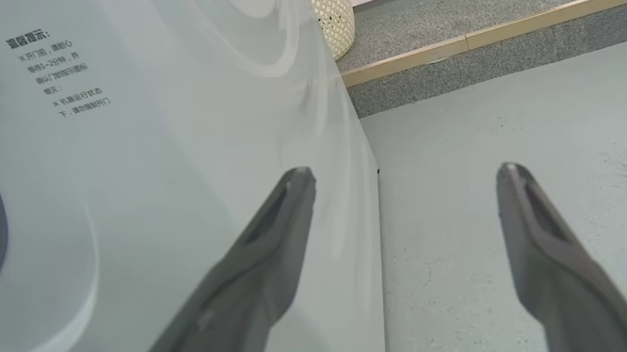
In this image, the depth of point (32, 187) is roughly 13.5 inches.
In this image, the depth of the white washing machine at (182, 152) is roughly 11.5 inches.
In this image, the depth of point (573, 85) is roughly 31.9 inches.
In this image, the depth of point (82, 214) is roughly 13.9 inches.
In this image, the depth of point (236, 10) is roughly 15.6 inches.
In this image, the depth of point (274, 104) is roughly 16.9 inches.
